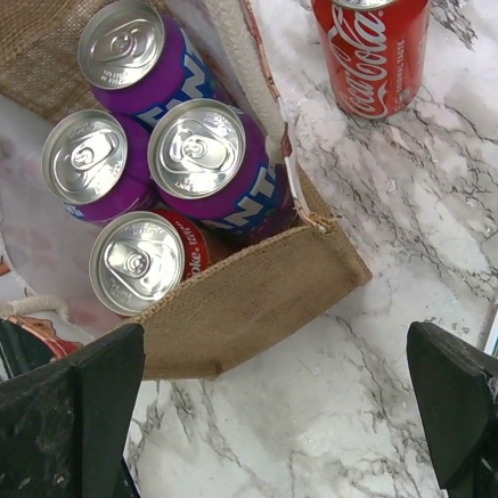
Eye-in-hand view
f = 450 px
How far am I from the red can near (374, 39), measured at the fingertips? The red can near (374, 39) lies roughly 17.4cm from the fingertips.
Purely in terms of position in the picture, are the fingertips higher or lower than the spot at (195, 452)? In the picture, the fingertips appear higher than the spot at (195, 452).
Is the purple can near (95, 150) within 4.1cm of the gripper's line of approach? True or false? false
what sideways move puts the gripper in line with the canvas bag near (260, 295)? Centering the tool tip on the canvas bag calls for a sideways translation of 1.0cm left.
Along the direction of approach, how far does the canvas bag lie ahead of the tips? To be level with the canvas bag, the gripper must still advance 5.5cm.
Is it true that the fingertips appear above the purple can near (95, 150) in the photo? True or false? False.
